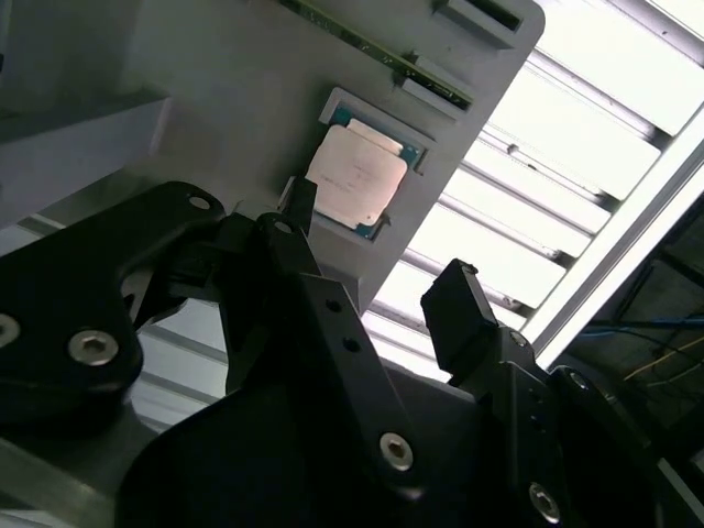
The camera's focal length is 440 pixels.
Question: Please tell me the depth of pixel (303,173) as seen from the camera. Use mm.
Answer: 228 millimeters

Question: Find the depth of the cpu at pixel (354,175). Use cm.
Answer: 21.4 centimeters

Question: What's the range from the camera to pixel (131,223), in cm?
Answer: 8.8 centimeters

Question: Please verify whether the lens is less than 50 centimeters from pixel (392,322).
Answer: yes

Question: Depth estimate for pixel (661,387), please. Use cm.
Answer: 138.5 centimeters

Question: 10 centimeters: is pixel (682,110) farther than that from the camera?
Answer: yes

